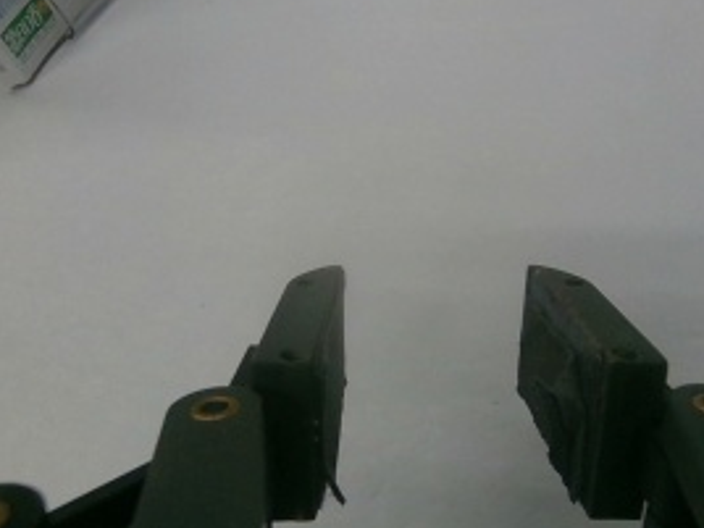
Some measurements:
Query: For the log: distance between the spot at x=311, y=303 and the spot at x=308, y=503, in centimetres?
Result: My estimate is 2.9 centimetres.
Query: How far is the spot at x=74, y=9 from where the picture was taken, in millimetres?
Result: Somewhere near 368 millimetres.
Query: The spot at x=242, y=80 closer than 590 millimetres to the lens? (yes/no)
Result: yes
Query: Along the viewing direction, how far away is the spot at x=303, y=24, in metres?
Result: About 0.281 metres.
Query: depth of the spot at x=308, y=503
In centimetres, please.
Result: 7.7 centimetres or so.
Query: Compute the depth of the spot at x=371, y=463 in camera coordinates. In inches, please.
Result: 5.3 inches or so.
